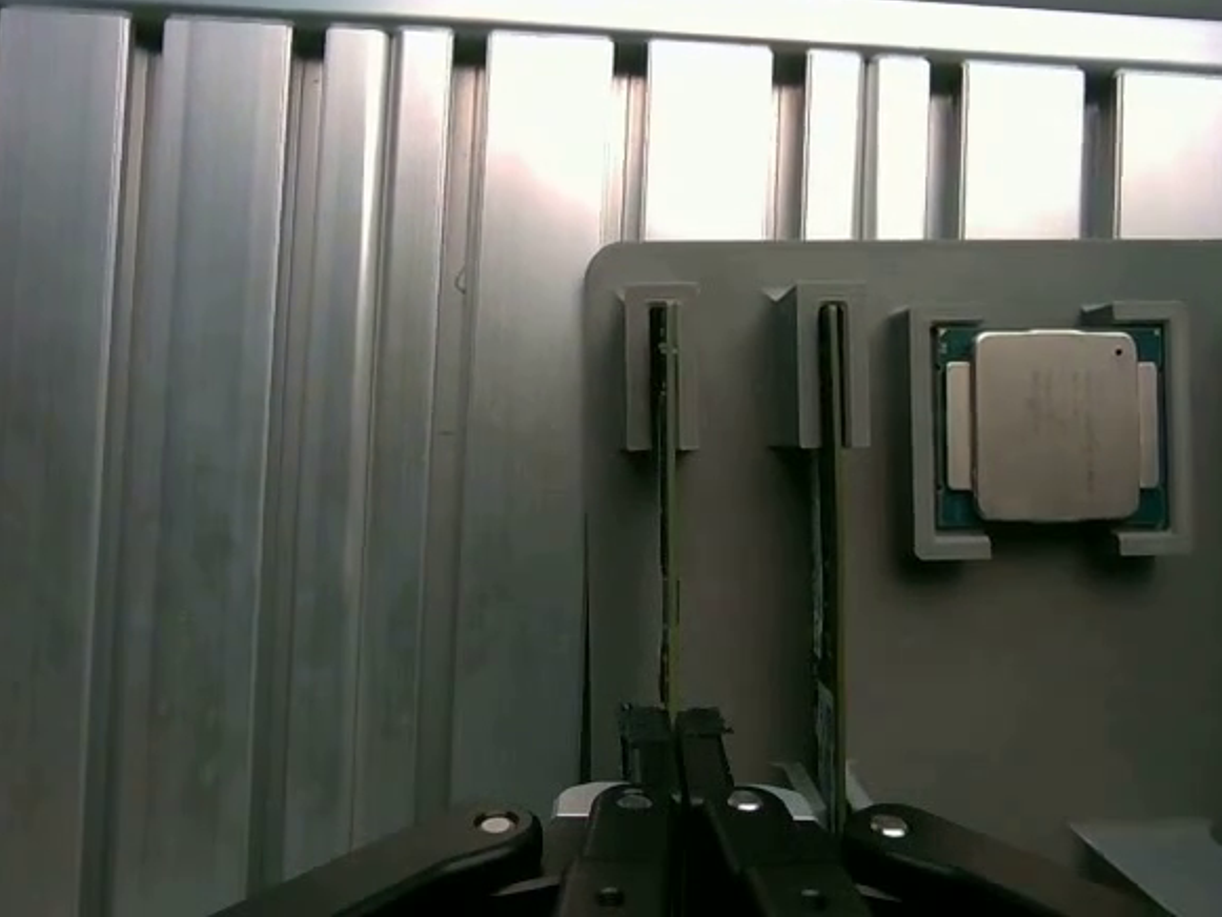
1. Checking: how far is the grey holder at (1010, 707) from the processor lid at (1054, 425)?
They're about 6.8 cm apart.
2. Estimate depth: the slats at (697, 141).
20.5 cm or so.
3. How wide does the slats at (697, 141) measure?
Roughly 3.1 cm.
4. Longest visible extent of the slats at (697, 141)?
4.9 cm, roughly.
